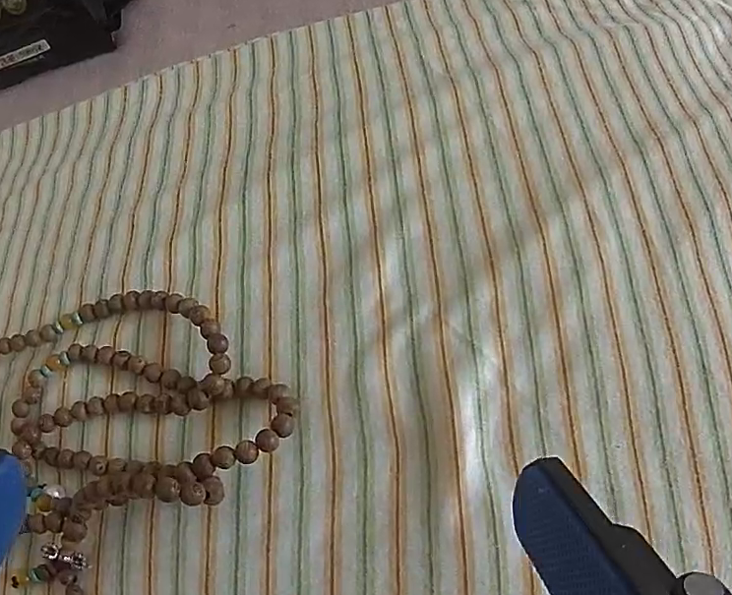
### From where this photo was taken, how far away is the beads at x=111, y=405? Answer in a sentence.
The beads at x=111, y=405 sits about 183 mm away.

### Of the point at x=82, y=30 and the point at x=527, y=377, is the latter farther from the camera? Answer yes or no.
No.

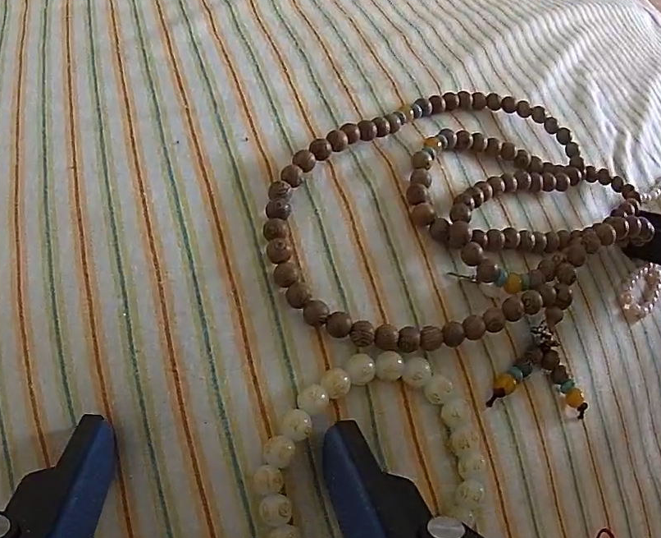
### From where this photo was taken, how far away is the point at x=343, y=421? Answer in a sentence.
The point at x=343, y=421 sits about 111 mm away.

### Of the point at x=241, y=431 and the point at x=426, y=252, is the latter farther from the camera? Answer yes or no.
Yes.

